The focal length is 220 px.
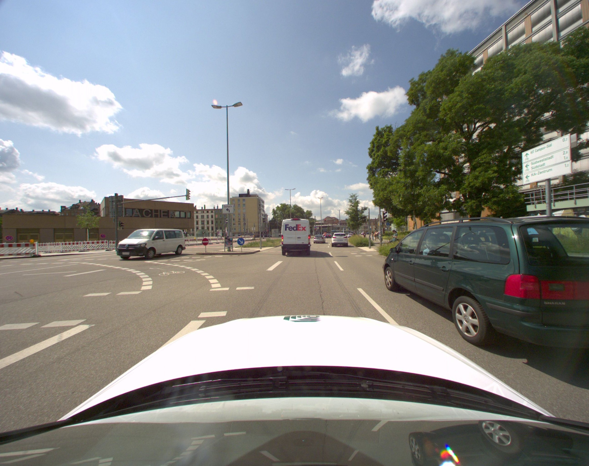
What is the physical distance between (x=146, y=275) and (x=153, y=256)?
6988 mm

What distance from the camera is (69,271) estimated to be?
9435mm

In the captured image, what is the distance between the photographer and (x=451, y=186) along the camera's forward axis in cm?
2086

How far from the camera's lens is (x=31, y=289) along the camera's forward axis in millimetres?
6247

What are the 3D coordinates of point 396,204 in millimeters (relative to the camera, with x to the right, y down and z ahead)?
(5058, -1396, 11409)

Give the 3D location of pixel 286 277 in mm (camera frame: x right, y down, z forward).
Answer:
(-420, 1578, 7642)

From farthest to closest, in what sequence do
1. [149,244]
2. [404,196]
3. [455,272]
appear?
[149,244], [404,196], [455,272]

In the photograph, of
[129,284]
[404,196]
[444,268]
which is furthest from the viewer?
[404,196]

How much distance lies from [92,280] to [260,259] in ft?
24.0

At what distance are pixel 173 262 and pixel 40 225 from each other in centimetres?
3098

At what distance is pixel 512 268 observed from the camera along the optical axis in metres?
2.46

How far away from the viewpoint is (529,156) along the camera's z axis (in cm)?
507

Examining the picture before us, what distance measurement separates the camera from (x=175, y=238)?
16.3 metres

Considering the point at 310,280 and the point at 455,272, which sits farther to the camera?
the point at 310,280

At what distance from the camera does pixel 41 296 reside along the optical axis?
5.57m

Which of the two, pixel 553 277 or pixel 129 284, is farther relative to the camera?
pixel 129 284

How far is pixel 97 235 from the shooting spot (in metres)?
32.5

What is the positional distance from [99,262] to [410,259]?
15676 millimetres

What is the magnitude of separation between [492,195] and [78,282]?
26.3 metres

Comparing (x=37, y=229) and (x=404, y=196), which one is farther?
(x=37, y=229)

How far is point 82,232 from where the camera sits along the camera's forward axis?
31.2 m

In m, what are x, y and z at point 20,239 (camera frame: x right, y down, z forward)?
(-34.69, 0.95, 27.51)

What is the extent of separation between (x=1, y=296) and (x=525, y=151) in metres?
13.1
